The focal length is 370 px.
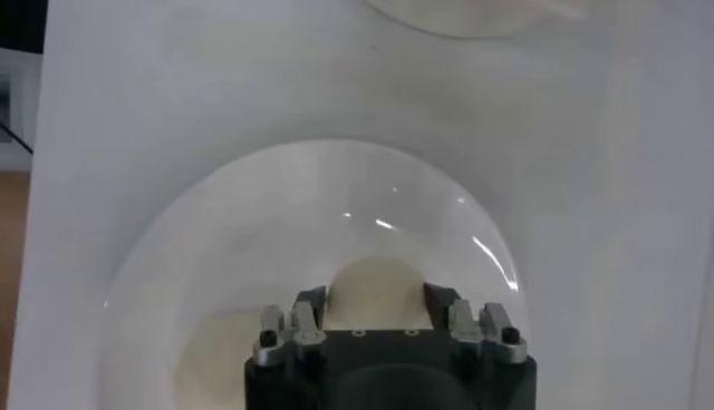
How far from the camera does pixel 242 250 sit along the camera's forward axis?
262 millimetres

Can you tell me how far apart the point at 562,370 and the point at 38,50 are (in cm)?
93.2

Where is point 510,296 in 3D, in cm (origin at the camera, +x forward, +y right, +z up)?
(30.0, 12.3, -7.0)

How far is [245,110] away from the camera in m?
0.27

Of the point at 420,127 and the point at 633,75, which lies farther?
the point at 633,75

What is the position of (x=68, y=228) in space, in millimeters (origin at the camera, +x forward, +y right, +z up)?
(244, -195, -12)

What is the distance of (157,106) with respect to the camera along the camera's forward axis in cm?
25.2

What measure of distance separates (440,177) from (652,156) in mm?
227

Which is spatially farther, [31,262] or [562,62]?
[562,62]

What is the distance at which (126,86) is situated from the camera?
24.8 cm

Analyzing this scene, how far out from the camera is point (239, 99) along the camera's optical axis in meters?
0.26

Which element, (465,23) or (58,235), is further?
(465,23)

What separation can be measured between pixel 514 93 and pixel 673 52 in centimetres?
17.6

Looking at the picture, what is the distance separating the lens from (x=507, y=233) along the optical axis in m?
0.31

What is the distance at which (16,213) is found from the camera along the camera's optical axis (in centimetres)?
87.5

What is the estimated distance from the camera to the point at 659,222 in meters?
0.35

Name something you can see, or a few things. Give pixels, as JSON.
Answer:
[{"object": "bun", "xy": [378, 293]}]

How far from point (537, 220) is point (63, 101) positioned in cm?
36.9
